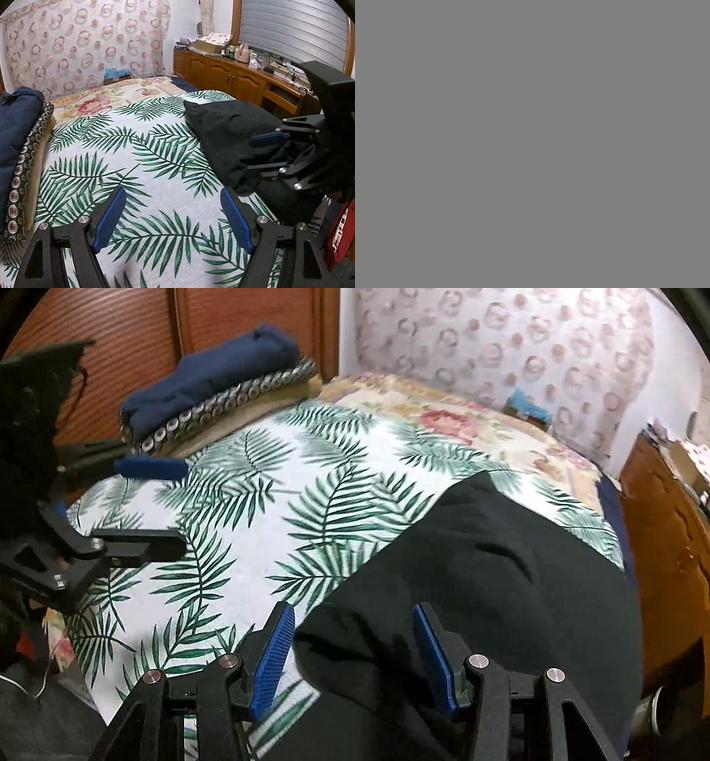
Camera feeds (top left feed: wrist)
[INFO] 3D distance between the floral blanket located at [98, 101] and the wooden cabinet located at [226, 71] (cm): 124.7
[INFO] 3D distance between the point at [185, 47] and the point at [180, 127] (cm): 200.7
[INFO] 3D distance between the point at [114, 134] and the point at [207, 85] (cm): 166.1
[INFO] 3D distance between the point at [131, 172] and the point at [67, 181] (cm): 10.5
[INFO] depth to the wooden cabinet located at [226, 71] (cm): 140.5
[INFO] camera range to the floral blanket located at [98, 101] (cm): 99.1
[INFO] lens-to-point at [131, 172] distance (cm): 21.2
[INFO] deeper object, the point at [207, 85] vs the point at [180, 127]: point at [207, 85]
